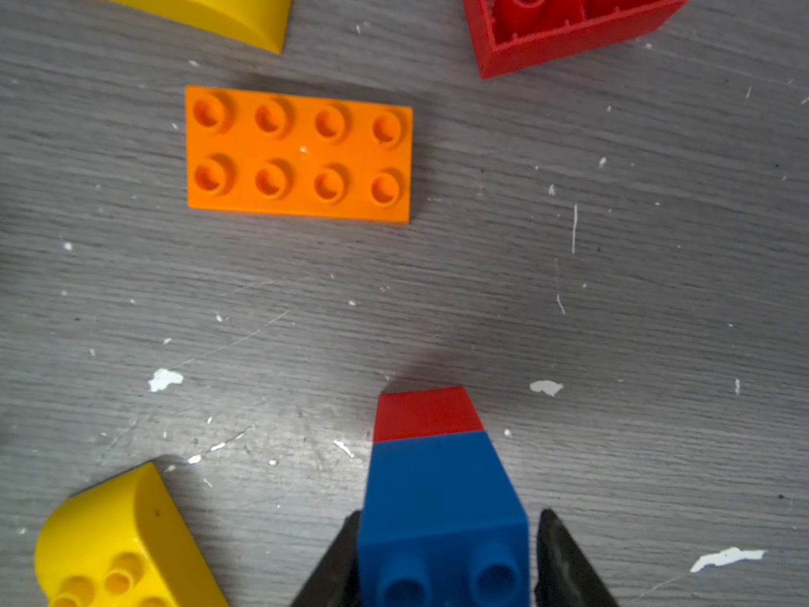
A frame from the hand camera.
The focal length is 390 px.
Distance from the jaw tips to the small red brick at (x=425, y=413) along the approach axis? approx. 0.03 metres
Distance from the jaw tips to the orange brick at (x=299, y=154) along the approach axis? approx. 0.05 metres
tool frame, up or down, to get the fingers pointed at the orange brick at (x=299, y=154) up
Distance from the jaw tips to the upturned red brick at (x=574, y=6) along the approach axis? approx. 0.08 metres
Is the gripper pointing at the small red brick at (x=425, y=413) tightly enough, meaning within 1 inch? yes
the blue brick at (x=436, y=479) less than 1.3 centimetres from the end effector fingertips no
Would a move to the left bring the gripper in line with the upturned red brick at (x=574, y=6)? no
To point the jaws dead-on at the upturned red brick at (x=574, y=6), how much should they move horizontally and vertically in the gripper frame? right 0.03 metres, then up 0.11 metres
